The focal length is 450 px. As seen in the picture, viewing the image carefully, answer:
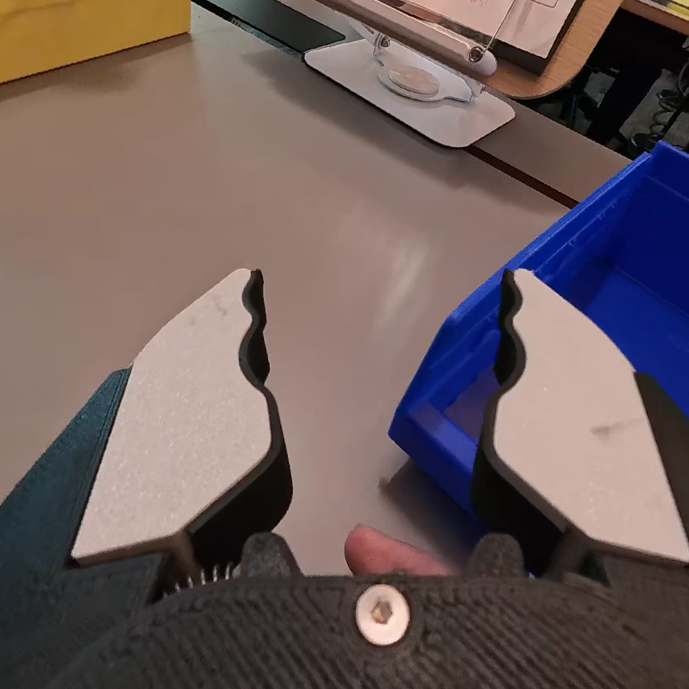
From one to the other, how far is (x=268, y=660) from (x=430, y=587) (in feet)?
0.06

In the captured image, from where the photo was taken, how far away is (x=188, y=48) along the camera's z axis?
466 mm

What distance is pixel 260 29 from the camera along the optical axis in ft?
1.72

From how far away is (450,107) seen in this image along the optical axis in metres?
0.49

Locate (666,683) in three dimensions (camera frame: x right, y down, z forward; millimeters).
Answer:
(32, 33, 46)

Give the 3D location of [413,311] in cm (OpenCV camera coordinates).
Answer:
(5.0, -2.5, 30.7)

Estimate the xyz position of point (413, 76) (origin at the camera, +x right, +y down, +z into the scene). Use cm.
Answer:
(8.5, -32.2, 50.2)

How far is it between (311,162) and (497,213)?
173mm

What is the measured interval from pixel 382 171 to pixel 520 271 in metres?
0.32

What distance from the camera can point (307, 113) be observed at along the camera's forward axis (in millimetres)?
433

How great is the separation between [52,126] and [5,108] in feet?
0.13

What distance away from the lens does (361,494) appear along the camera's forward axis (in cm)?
23.3

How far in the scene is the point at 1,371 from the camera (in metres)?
0.24

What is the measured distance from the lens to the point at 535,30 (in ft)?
1.05

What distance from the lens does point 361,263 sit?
12.79 inches

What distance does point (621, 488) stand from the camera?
66 millimetres
